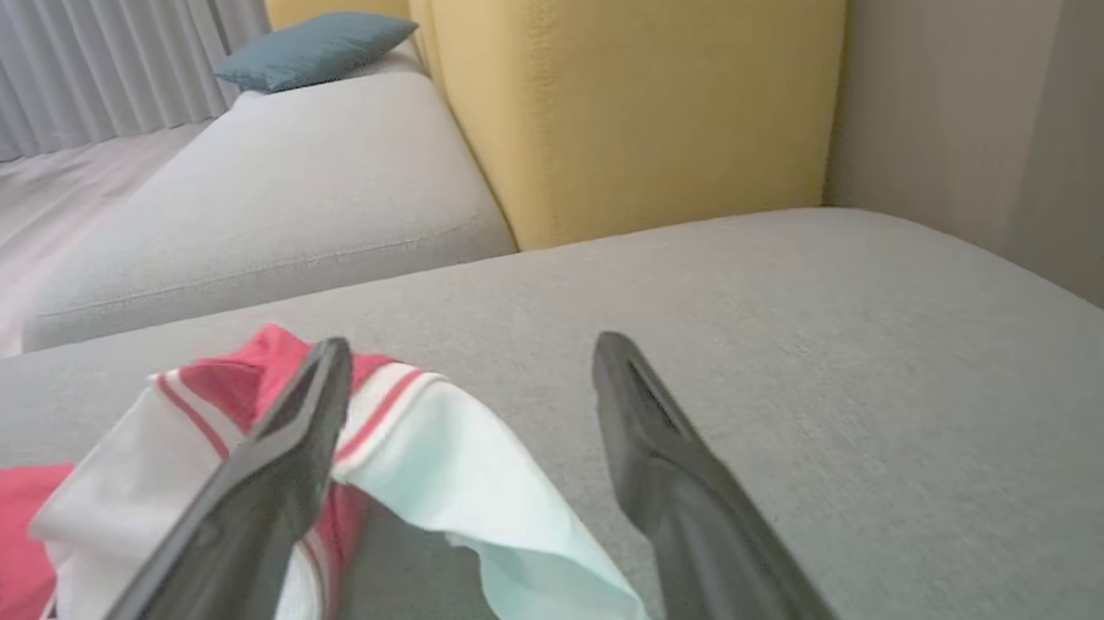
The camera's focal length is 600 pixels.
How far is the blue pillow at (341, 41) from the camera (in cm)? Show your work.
Real size ≈ 54.6 cm
Edges: (230, 81), (406, 19)
Size in the image = sqrt((406 - 230)^2 + (81 - 19)^2) = 187 px
Depth = focal length * real size / size in the image = 600 * 54.6 / 187 = 175.2 cm
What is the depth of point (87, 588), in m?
0.20
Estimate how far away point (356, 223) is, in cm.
67.0
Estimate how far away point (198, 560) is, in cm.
6.7
